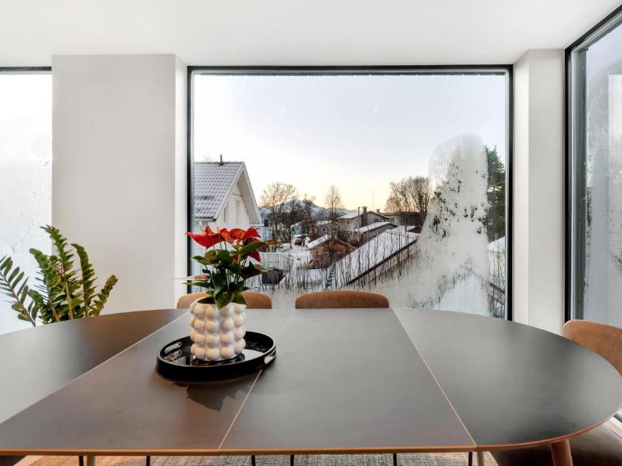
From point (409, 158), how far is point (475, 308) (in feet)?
4.69

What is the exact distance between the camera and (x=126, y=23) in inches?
112

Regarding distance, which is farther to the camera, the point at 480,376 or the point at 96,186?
the point at 96,186

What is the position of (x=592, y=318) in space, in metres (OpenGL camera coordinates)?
(1.97, -0.59, -2.66)

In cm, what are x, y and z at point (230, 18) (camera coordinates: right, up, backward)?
(-52, 142, -273)

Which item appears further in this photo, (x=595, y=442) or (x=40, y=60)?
(x=40, y=60)

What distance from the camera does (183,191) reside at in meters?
3.48

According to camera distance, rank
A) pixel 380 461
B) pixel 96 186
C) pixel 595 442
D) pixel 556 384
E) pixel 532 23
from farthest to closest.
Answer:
1. pixel 96 186
2. pixel 532 23
3. pixel 380 461
4. pixel 595 442
5. pixel 556 384

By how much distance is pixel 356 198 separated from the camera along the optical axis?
3.55 m

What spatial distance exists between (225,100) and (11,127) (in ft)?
6.33

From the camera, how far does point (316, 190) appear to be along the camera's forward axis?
3.58 metres

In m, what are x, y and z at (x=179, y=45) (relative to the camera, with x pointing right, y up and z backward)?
(-0.99, 1.43, -3.18)

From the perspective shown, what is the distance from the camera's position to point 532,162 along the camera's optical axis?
303cm

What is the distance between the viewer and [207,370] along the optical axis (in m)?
1.15

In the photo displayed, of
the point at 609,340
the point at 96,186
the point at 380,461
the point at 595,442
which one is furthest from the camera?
the point at 96,186

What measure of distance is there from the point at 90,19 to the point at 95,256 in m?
1.72

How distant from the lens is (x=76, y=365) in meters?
1.29

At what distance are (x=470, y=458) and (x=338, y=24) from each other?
2645 mm

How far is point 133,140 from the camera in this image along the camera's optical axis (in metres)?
3.34

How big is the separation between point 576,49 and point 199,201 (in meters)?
3.21

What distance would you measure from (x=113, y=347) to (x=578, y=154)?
3.18 m

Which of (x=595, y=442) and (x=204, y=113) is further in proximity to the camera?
(x=204, y=113)

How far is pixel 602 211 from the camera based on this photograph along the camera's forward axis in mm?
2547
